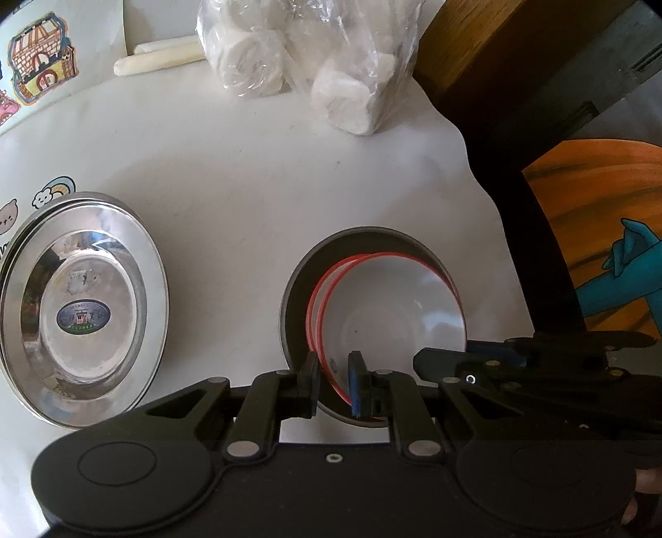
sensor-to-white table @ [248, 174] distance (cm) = 23.4
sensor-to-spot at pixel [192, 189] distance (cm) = 21.8
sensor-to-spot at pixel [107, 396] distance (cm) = 14.7
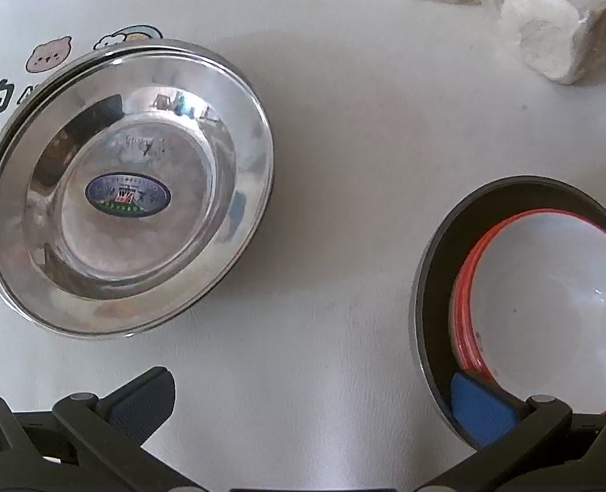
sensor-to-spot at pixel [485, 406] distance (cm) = 10.6
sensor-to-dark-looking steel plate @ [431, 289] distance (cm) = 15.1
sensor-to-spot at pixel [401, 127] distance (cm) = 23.1
